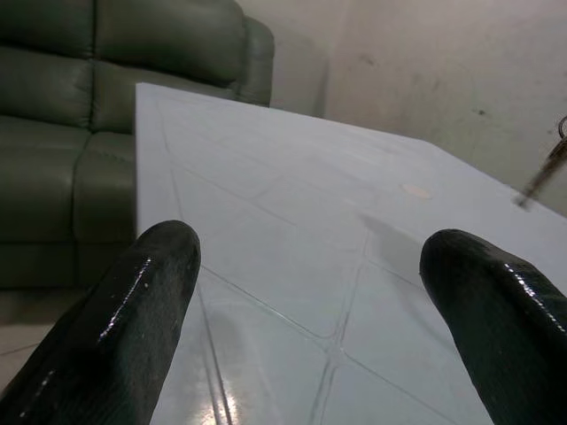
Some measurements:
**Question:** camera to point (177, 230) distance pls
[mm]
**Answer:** Approximately 94 millimetres.

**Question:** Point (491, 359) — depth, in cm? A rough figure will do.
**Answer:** Approximately 7 centimetres.

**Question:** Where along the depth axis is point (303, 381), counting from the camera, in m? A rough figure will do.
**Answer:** Approximately 0.17 metres.

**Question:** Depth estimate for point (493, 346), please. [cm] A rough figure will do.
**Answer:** Approximately 7 centimetres.

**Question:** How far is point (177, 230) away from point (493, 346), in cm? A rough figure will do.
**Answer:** Approximately 8 centimetres.

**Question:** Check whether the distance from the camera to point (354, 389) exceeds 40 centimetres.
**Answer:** No.

